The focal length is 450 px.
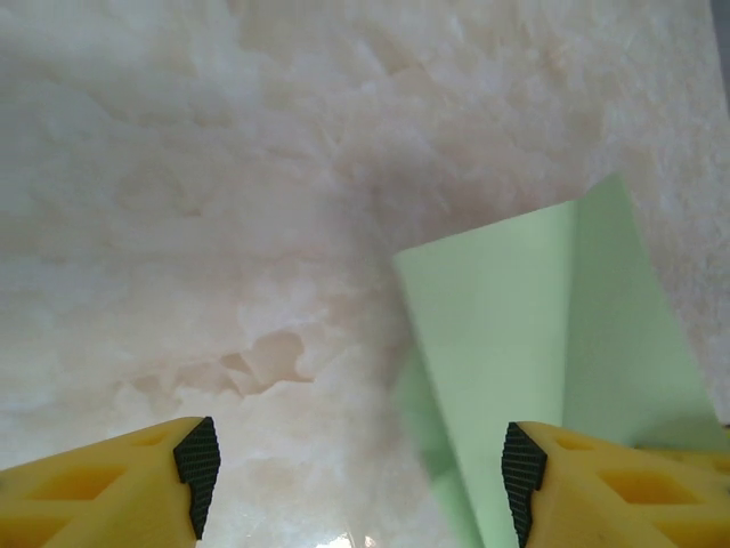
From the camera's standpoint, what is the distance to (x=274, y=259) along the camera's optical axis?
0.22 meters

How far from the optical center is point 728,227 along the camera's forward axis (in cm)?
49.1

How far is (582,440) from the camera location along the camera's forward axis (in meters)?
0.08

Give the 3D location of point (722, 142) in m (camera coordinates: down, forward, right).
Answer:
(-0.156, 0.511, 0.421)

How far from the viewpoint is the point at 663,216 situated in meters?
0.42

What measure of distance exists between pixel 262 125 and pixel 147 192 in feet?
0.22

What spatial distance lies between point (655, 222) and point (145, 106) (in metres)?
0.43

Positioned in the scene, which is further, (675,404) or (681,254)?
(681,254)

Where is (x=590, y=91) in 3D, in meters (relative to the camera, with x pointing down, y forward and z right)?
(-0.160, 0.382, 0.200)

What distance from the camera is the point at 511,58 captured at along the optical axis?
334mm

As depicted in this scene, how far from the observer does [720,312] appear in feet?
1.49

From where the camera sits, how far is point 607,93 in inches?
15.61

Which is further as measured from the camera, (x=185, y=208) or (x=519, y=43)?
(x=519, y=43)

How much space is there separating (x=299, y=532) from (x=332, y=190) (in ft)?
0.56

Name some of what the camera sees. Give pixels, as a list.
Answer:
- green paper (536, 343)

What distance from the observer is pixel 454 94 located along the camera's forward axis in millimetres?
298

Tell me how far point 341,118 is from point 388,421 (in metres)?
0.17

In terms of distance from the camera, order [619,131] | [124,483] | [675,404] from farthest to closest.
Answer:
[619,131] → [675,404] → [124,483]
